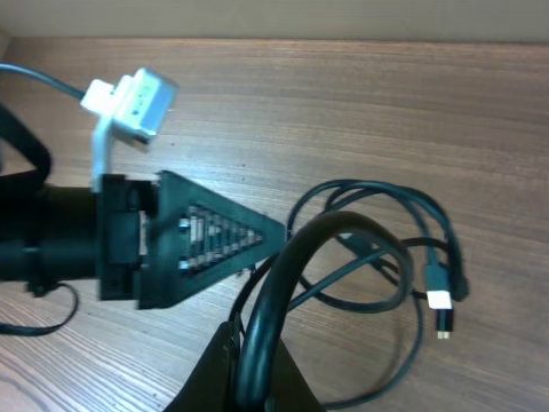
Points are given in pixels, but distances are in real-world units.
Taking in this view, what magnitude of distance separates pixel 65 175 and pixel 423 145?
561 millimetres

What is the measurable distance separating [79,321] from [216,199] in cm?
45.9

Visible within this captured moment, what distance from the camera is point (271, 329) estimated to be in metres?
0.074

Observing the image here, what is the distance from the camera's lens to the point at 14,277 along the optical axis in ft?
0.609

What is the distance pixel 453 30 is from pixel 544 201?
0.754 ft

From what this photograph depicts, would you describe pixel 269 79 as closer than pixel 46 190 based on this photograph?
No

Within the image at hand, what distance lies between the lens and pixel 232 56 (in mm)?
580

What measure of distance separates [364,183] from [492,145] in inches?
5.77

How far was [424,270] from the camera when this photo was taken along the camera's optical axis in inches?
16.41

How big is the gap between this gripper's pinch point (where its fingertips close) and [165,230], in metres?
0.094

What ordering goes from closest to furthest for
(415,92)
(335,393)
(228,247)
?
(228,247)
(335,393)
(415,92)

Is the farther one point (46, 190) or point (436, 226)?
point (436, 226)

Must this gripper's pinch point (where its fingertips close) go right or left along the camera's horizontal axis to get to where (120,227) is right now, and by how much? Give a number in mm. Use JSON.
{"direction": "left", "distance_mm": 69}

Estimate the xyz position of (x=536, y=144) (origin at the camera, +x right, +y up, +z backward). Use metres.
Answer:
(0.288, 0.067, -0.425)

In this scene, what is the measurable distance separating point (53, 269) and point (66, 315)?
1.373 feet

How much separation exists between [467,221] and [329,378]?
0.231m

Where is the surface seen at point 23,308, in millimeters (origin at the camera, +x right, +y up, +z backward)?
(-401, -164, -561)

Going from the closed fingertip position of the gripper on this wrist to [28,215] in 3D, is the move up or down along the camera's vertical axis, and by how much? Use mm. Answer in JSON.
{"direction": "up", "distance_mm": 30}

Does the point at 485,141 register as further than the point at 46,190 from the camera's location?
Yes

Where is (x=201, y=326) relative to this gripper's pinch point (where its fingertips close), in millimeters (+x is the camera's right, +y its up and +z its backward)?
(-87, -121, -379)

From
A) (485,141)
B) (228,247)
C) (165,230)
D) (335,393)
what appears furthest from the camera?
(485,141)

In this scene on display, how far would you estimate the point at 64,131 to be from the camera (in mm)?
644

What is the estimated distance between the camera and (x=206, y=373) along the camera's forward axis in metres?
0.065

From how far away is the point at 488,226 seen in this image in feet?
1.365

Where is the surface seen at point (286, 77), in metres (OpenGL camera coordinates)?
(0.017, 0.187, -0.541)

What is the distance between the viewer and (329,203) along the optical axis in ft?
1.541

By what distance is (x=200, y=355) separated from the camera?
0.463 meters
